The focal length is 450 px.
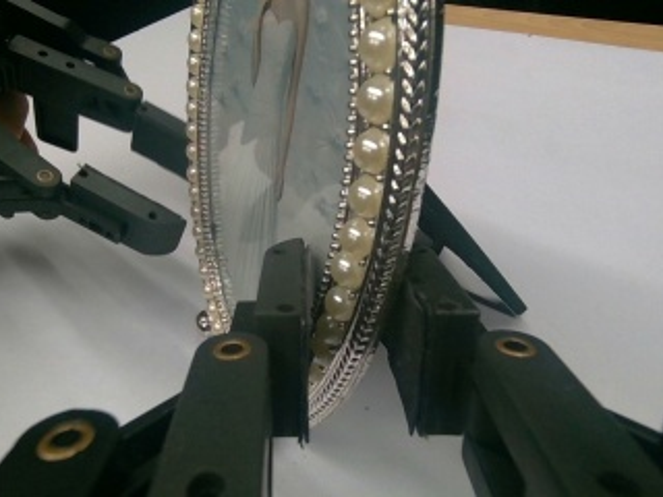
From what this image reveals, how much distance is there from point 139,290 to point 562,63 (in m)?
0.321

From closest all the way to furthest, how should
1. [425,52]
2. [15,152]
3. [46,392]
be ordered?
[425,52]
[15,152]
[46,392]

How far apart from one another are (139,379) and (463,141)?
217mm

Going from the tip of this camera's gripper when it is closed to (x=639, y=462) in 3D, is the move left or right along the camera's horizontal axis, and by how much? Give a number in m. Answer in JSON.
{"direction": "right", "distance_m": 0.030}

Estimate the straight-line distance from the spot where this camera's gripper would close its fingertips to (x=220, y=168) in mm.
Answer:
76

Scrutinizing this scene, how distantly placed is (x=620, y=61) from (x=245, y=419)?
37.1cm

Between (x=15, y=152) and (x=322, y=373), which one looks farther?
(x=15, y=152)

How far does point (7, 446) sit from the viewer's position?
6.50 inches

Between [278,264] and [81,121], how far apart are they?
338 millimetres

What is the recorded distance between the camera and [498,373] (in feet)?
0.208

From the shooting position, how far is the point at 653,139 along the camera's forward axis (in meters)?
0.255

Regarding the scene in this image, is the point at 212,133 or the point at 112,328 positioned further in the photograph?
the point at 112,328

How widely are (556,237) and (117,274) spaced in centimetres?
21.4

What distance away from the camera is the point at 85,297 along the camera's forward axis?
0.216 m

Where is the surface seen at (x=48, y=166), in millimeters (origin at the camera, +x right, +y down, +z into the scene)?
(-95, -27, 145)

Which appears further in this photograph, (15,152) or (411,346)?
(15,152)

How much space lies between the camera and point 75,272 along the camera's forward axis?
0.752ft

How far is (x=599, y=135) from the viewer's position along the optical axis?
0.262m

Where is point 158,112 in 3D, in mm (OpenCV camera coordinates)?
(-76, -60, 193)

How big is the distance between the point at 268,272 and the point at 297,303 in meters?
0.015

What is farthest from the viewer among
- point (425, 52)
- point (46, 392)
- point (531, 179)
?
point (531, 179)

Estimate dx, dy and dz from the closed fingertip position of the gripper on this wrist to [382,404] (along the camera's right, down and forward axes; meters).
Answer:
(0.016, 0.050, 0.051)

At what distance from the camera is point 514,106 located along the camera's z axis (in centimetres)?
29.4

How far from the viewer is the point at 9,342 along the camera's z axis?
200mm

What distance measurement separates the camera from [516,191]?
236 millimetres

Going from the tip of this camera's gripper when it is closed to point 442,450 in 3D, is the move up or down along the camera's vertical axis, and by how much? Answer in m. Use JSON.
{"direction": "down", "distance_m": 0.060}

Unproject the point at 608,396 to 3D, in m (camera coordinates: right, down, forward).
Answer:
(0.094, 0.051, 0.158)
